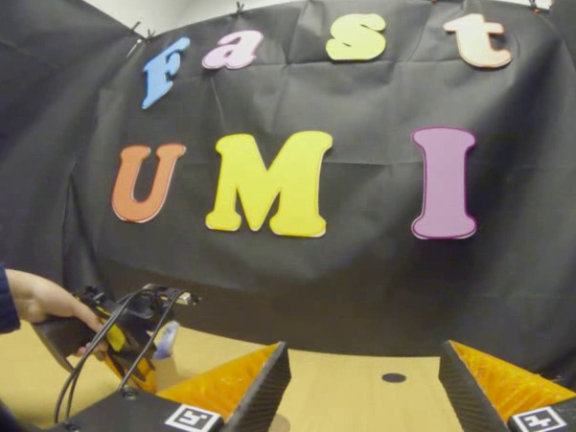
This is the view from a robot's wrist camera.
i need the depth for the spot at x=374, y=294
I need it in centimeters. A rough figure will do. roughly 70 cm
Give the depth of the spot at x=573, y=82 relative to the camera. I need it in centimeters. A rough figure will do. roughly 48 cm
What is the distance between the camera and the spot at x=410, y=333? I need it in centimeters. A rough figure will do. roughly 67 cm
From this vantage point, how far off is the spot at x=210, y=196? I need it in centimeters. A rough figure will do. roughly 91 cm
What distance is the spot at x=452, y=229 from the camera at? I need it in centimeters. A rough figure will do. roughly 62 cm
